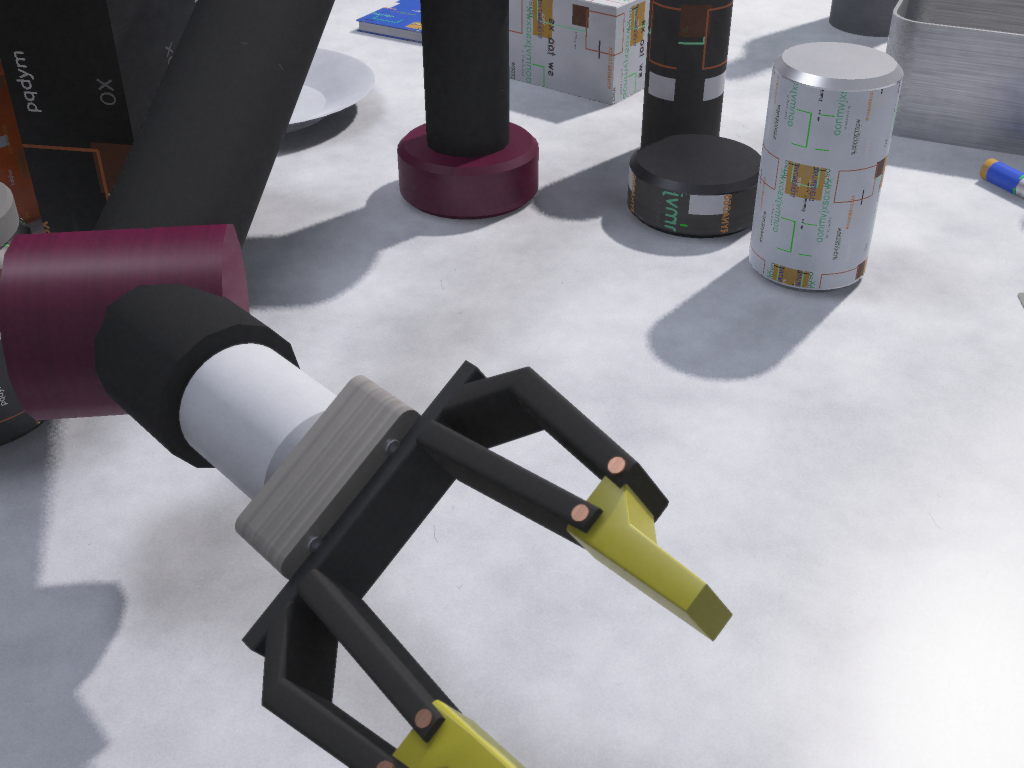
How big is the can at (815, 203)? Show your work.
Real size ~ 13.2 cm
Opposite edges: (801, 291), (842, 43)
Size in the image = sqrt((842 - 801)**2 + (291 - 43)**2) = 251 px
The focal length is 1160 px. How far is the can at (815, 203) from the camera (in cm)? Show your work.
Depth = focal length * real size / size in the image = 1160 * 13.2 / 251 = 61.0 cm
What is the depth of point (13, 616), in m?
0.44
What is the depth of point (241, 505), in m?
0.50
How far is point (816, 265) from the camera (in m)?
0.63
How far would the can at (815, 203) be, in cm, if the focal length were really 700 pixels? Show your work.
Depth = focal length * real size / size in the image = 700 * 13.2 / 251 = 36.8 cm
